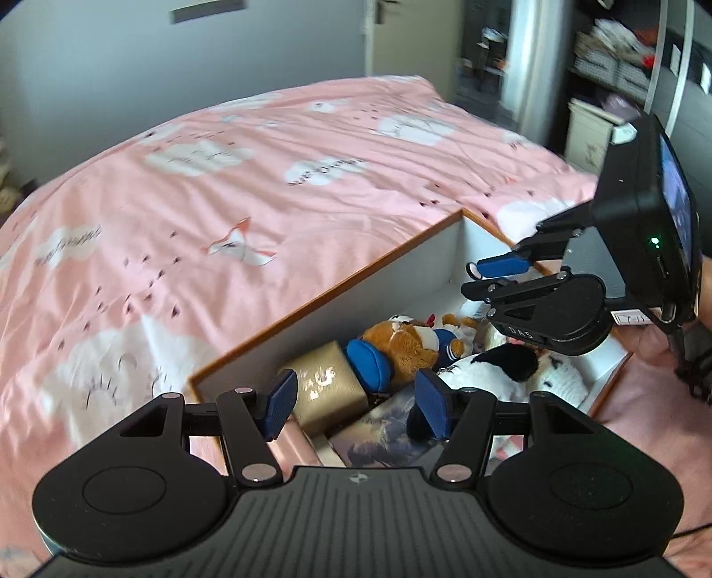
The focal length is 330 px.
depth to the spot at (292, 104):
39.1 inches
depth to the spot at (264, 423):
4.0 inches
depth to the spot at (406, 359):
10.2 inches
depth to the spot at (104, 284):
16.7 inches
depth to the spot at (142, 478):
1.9 inches
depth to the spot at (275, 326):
9.7 inches
